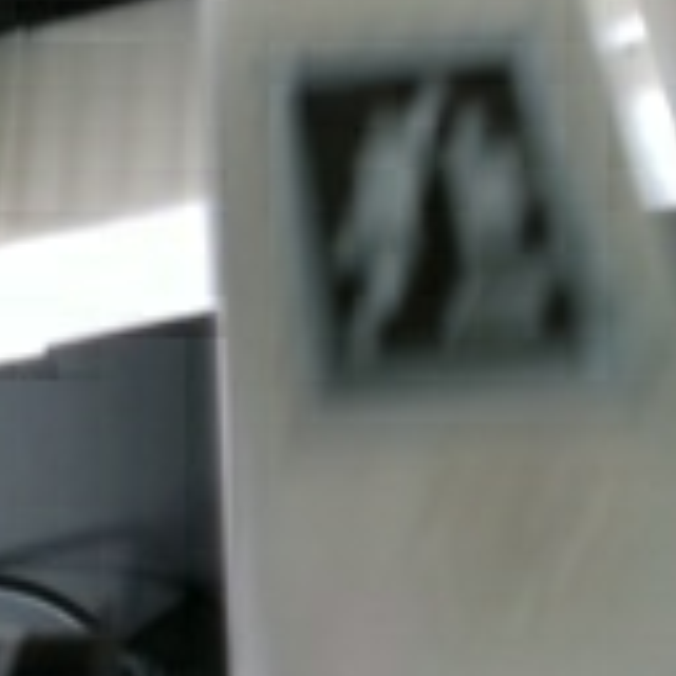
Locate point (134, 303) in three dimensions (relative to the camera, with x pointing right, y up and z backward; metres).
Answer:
(-0.039, 0.004, -0.161)

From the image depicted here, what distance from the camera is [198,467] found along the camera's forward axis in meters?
0.264

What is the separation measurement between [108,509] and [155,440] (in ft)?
0.105

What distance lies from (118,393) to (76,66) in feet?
0.290

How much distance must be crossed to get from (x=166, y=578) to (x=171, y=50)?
0.168 metres

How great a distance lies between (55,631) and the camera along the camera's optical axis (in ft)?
1.041

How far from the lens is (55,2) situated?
0.164 m

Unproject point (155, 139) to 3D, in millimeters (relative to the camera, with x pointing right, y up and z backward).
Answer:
(-34, 21, -152)

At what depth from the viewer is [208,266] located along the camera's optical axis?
156mm

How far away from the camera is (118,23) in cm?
16.3

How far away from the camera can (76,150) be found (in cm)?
15.5

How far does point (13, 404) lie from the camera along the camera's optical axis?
240mm

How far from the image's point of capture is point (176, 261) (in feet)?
0.508

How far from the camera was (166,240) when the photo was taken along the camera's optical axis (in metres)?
0.152

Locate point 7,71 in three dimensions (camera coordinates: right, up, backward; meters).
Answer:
(-0.066, 0.030, -0.164)
